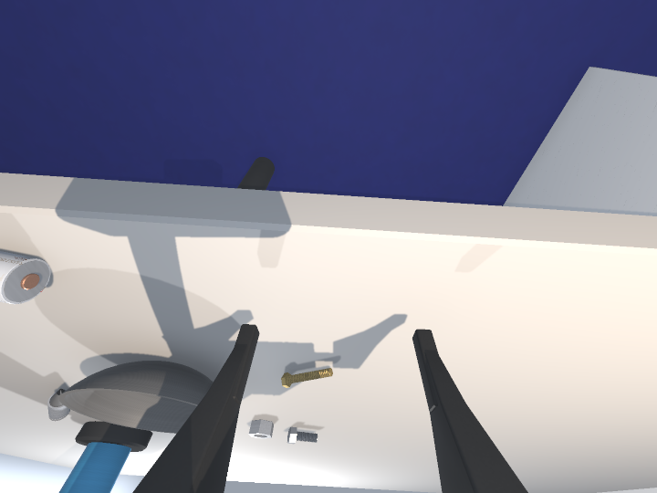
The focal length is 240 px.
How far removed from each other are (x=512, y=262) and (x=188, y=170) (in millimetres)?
1238

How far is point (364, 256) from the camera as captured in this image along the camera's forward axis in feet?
0.352

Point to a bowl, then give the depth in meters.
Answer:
[140,405], 0.218 meters

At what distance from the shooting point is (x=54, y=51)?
2.651 feet

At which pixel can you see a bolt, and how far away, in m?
[305, 376], 0.186 m

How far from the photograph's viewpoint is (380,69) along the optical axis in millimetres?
808

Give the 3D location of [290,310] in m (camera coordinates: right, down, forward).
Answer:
(-0.021, 0.036, 0.138)

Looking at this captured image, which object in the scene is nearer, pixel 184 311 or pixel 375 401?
pixel 184 311

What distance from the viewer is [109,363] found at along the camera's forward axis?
0.199 m

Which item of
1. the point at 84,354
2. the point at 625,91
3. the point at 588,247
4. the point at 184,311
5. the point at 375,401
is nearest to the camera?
the point at 588,247

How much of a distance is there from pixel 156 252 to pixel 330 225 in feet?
0.263

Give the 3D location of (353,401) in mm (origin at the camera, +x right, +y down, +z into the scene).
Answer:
(24, 151, 238)

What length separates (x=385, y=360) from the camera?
17.5 centimetres

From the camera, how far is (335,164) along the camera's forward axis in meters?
1.030

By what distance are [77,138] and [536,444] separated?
1629 mm

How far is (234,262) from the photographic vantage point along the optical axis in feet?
0.370

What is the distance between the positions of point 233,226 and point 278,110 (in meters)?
0.952

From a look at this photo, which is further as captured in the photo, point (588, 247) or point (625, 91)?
point (625, 91)

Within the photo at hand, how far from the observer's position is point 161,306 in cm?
13.9

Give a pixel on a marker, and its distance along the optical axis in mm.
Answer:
[57, 407], 237 mm

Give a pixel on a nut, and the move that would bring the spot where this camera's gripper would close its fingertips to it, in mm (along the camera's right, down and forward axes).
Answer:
(261, 429), offset (-83, 175, 167)
